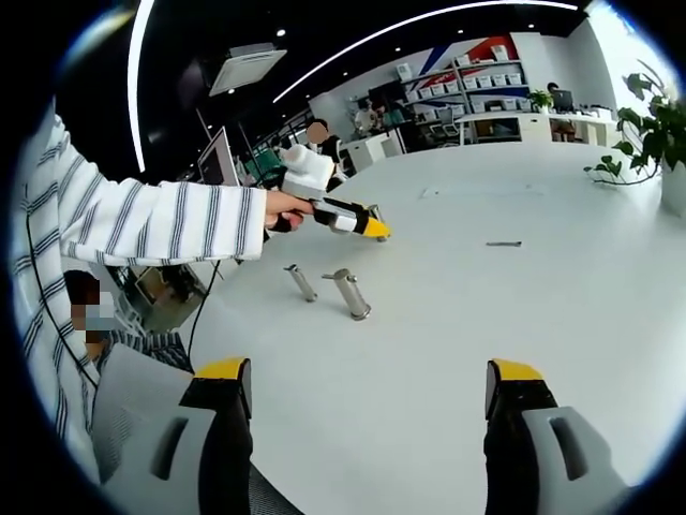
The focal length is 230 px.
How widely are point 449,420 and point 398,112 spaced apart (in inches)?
165.30

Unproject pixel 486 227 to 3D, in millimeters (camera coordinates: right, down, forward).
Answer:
(204, -56, 317)

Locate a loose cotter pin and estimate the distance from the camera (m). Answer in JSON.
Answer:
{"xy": [502, 244], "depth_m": 0.273}

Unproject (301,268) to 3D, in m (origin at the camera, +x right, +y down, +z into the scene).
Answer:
(-0.108, 0.010, 0.435)

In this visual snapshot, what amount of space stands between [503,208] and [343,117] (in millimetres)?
5952

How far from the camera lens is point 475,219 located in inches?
13.65

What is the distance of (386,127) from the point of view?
3.535 m

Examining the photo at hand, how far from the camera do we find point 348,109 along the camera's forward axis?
15.987ft

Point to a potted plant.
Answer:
(642, 129)

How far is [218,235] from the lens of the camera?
252 millimetres

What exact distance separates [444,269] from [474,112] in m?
4.988

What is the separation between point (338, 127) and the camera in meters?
5.137

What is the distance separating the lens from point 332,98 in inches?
190.90

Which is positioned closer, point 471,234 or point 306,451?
point 306,451

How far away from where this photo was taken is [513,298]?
20.0 cm

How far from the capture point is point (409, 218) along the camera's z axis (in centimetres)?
43.5

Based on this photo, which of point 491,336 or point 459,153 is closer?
point 491,336

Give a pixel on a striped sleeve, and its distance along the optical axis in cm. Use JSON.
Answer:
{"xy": [162, 226], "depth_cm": 20.4}

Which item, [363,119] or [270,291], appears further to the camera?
[363,119]

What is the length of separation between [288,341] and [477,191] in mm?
462
